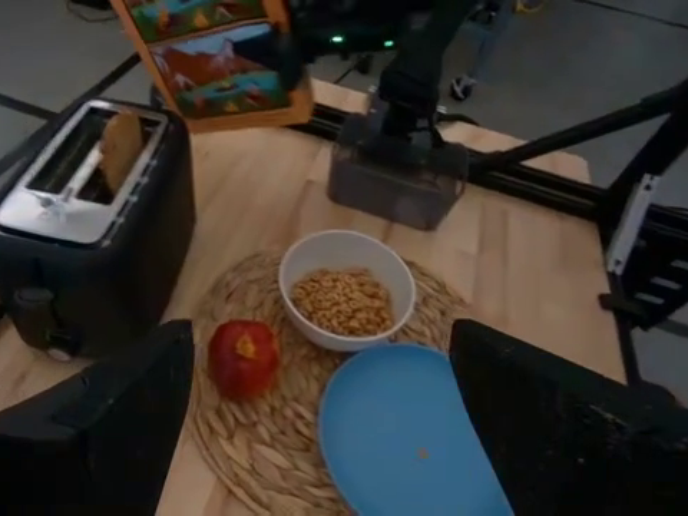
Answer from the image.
* **sideways move to the toaster near [82, 242]:** 17.9 centimeters left
* **depth of the toaster near [82, 242]:** 37.8 centimeters
